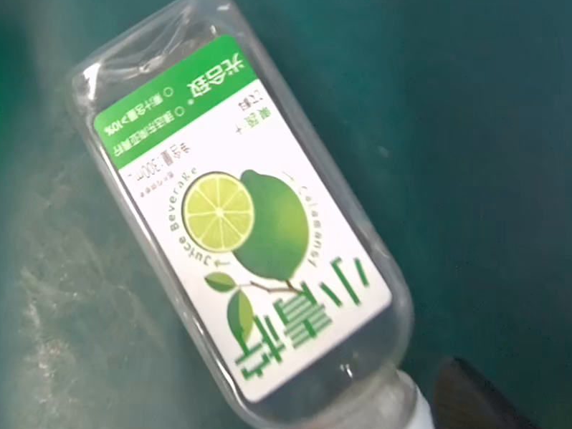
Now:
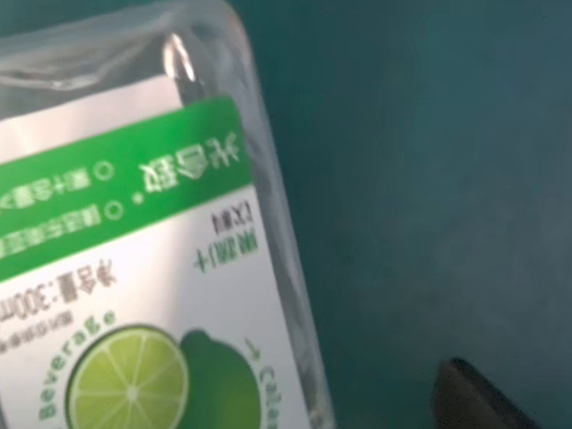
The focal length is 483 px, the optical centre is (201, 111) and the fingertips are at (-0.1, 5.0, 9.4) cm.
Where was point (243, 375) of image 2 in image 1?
[286, 192]
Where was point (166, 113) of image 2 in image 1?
[196, 53]
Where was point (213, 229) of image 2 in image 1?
[241, 109]
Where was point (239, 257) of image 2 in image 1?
[261, 122]
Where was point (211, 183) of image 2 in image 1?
[231, 84]
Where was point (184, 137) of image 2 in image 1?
[208, 63]
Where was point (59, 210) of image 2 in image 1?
[151, 117]
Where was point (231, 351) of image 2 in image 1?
[274, 179]
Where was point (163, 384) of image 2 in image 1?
[236, 204]
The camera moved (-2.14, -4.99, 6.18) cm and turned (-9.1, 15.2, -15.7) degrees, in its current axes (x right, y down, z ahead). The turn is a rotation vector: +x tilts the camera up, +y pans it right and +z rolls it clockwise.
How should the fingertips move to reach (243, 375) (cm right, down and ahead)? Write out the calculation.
In image 1: (286, 192)
Lens distortion: small
With the camera's turn undone = (286, 192) rotated by (9.1, -15.2, 15.7) degrees = (144, 117)
Parallax in y = 117 - 375 = -258 px
Pixels from centre = 117 - 111 = 6 px
Depth = (focal length * move down - pixels from centre * move ahead) / parallax = (483 * (-4.99) - 6 * 6.18) / (-258) = (-2410.17 - 37.08) / (-258) = -2447.25 / (-258) = 9.5 cm
Right of the camera ≈ 0.8 cm
Down from the camera ≈ 4.9 cm
Offset = (right, down, depth) - fingertips = (0.8, 4.9, 9.5) - (-0.1, 5.0, 9.4) = (0.9, -0.1, 0.1) cm
Between the fingers? yes
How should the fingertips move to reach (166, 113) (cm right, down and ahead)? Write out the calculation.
In image 1: (196, 53)
Lens distortion: small
With the camera's turn undone = (196, 53) rotated by (9.1, -15.2, 15.7) degrees = (92, -47)
Parallax in y = -47 - 113 = -160 px
Pixels from centre = -47 - 111 = -158 px
Depth = (focal length * move down - pixels from centre * move ahead) / parallax = (483 * (-4.99) - (-158) * 6.18) / (-160) = (-2410.17 - (-976.44)) / (-160) = -1433.73 / (-160) = 9.0 cm
Right of the camera = (x - centre x) * depth / focal length = (166 - 201) * 9.0 / 483 = -0.7 cm
Down from the camera = (y - centre y) * depth / focal length = (113 - 111) * 9.0 / 483 = 0.0 cm
Offset = (right, down, depth) - fingertips = (-0.7, 0.0, 9.0) - (-0.1, 5.0, 9.4) = (-0.6, -5.0, -0.4) cm
Between the fingers? no
